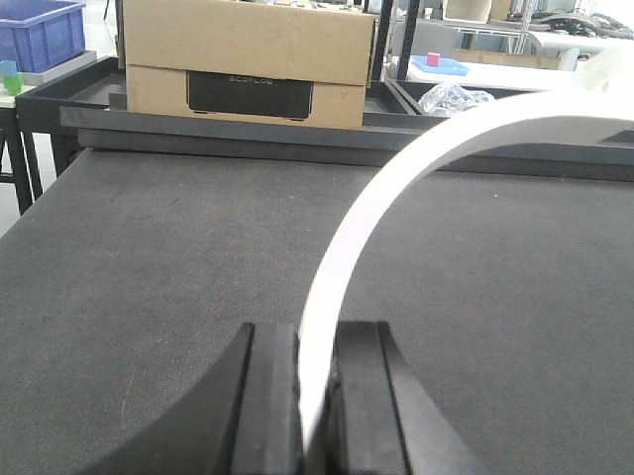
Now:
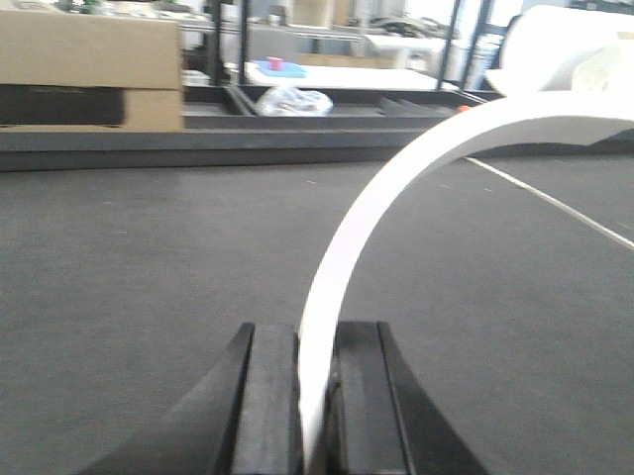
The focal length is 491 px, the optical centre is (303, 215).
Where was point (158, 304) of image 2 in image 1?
[354, 312]
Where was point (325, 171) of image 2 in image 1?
[509, 182]
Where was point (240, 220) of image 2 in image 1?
[423, 229]
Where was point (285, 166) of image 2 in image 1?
[463, 173]
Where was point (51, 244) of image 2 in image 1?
[245, 234]
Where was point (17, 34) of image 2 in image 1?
[224, 25]
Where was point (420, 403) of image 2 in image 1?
on the gripper
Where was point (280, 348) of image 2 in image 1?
on the gripper
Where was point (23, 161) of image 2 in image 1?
[213, 148]
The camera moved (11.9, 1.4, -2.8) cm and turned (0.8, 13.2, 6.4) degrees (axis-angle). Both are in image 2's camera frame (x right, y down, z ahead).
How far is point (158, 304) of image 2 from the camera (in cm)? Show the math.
Match in image 1: (354, 312)
Lens distortion: small
With the camera's turn undone = (354, 312) rotated by (-0.8, -13.2, -6.4) degrees = (252, 319)
Disparity in x = 252 - 158 = 94 px
Pixels from centre = 252 - 303 = -51 px
Depth = (focal length × move right - pixels from centre × move ahead) / disparity = (491 × 11.9 - (-51) × (-2.8)) / 94 = (5842.9 - 142.8) / 94 = 5700.1 / 94 = 60.6 cm
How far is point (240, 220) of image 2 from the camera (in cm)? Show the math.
Match in image 1: (423, 229)
Lens distortion: small
With the camera's turn undone = (423, 229) rotated by (-0.8, -13.2, -6.4) degrees = (309, 229)
Disparity in x = 309 - 240 = 69 px
Pixels from centre = 309 - 303 = 6 px
Depth = (focal length × move right - pixels from centre × move ahead) / disparity = (491 × 11.9 - 6 × (-2.8)) / 69 = (5842.9 - (-16.8)) / 69 = 5859.7 / 69 = 84.9 cm
